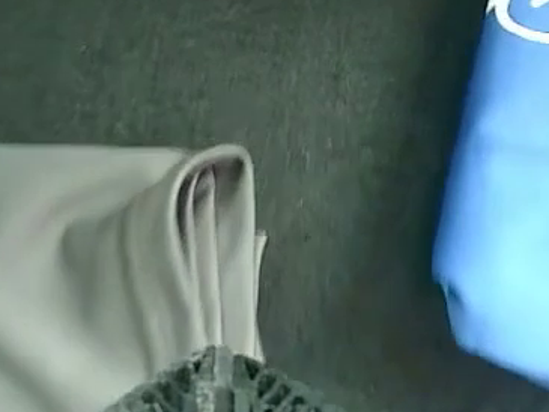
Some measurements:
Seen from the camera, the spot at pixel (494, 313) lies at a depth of 0.172 meters.
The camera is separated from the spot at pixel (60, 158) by 0.218 meters.
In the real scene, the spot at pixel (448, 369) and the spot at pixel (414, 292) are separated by 0.027 meters, point to point.
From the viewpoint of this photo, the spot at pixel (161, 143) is 0.223 meters away.
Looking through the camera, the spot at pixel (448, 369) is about 0.216 meters away.
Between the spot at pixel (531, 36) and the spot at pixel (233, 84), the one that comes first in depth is the spot at pixel (531, 36).
